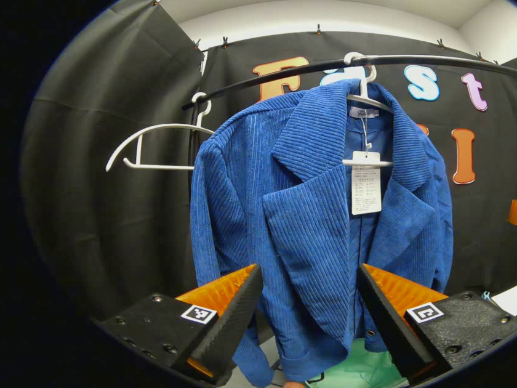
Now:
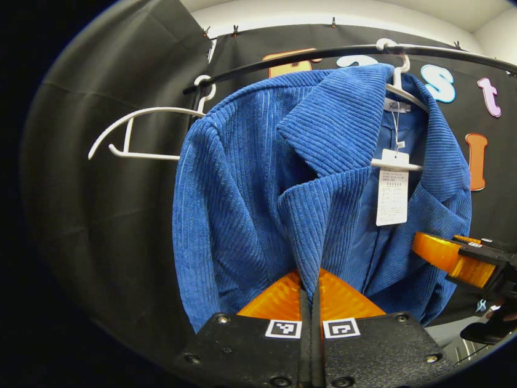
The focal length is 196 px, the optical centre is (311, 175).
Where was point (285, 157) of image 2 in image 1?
[268, 165]
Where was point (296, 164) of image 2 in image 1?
[279, 169]
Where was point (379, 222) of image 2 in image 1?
[354, 211]
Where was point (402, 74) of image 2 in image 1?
[369, 83]
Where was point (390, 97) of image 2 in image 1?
[358, 106]
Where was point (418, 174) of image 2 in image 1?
[389, 169]
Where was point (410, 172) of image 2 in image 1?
[381, 168]
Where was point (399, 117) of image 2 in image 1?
[367, 122]
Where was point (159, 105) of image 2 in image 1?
[159, 119]
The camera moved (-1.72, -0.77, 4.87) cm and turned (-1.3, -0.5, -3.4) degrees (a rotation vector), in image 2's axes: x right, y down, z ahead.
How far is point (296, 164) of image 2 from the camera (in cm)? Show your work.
Match in image 1: (279, 169)
Lens distortion: small
Without the rotation = (279, 169) rotated by (1.3, 0.5, 3.4) degrees = (281, 163)
Parallax in x = 281 − 296 = -15 px
Pixels from centre = 281 − 311 = -30 px
Depth = (focal length × move right − pixels from centre × move ahead) / parallax = (196 × (-1.72) − (-30) × 4.87) / (-15) = (-337.12 − (-146.1)) / (-15) = -191.02 / (-15) = 12.7 cm
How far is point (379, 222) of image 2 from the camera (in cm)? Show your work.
Match in image 1: (354, 211)
Lens distortion: too large to triangulate
Depth by eye ≈ 19.7 cm
